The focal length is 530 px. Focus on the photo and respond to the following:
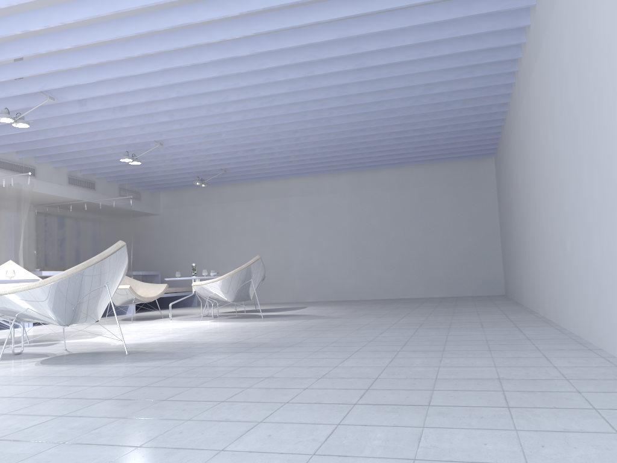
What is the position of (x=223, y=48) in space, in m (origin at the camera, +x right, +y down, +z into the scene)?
(-0.76, -1.65, 4.81)

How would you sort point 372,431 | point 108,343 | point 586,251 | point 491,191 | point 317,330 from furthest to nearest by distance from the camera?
point 491,191 > point 317,330 > point 108,343 > point 586,251 > point 372,431

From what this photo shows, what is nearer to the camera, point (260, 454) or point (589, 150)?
point (260, 454)

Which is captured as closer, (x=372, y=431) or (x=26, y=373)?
(x=372, y=431)

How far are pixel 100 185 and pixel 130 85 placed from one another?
15.9 ft

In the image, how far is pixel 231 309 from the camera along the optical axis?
892 centimetres

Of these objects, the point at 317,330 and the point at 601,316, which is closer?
the point at 601,316

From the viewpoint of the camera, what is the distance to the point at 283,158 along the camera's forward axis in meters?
9.07

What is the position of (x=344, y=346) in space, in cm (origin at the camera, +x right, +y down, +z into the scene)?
(23, 73, 340)

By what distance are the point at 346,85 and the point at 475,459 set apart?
5.16 metres

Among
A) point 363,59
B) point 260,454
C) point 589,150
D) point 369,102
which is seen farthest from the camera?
point 369,102

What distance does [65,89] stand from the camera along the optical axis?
18.7 ft

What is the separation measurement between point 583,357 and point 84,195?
8.73 meters

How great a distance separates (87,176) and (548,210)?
26.0 feet

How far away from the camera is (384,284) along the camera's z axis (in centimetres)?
1029

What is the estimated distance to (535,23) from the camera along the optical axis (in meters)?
4.19

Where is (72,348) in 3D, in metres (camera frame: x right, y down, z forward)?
(-1.78, 0.88, 4.03)

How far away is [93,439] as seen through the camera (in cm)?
156

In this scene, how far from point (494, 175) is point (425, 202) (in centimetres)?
133

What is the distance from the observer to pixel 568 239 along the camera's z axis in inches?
138

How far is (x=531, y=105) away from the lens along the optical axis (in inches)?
185

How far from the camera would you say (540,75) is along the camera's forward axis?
4117mm

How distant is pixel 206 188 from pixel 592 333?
30.9ft
